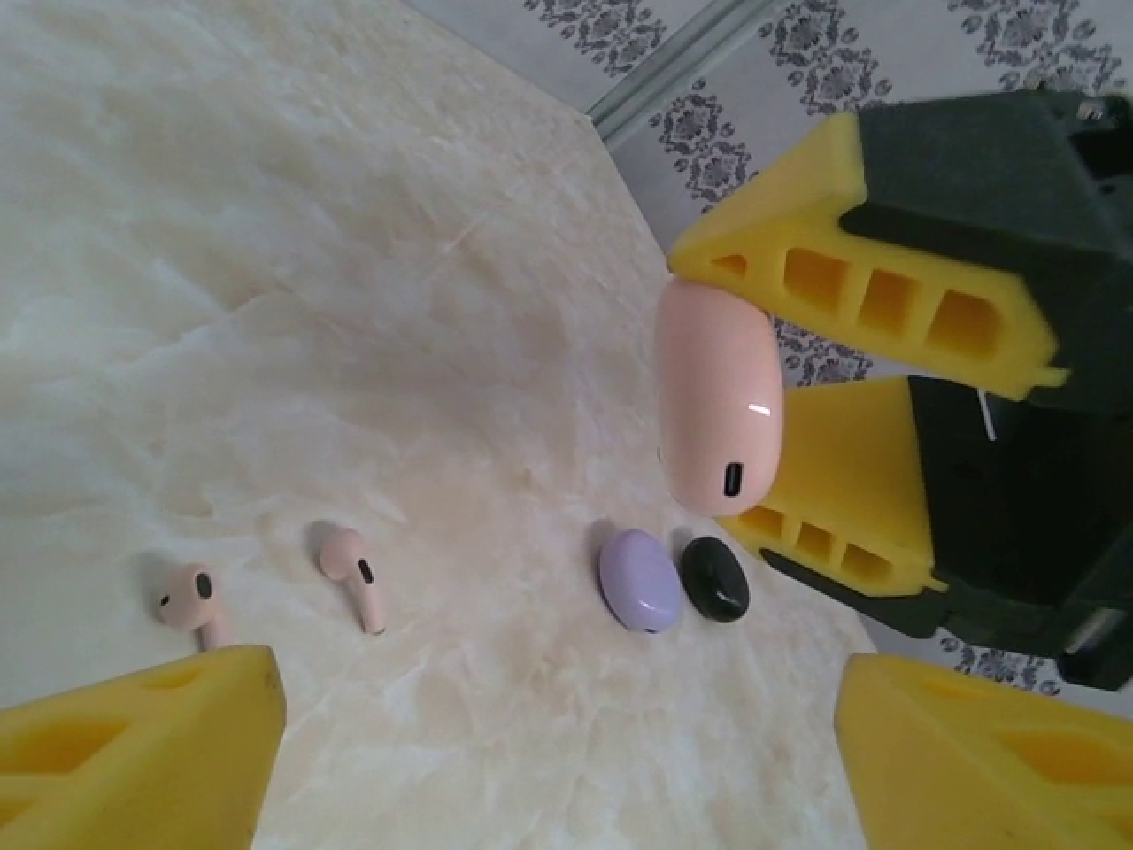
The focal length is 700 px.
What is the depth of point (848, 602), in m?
0.157
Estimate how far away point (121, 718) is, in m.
0.070
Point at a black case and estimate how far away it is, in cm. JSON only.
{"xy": [717, 578], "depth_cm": 37.7}
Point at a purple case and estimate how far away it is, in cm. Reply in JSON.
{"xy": [638, 578], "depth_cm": 31.3}
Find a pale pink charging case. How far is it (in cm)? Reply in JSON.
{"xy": [717, 399], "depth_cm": 11.8}
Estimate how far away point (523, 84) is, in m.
0.588
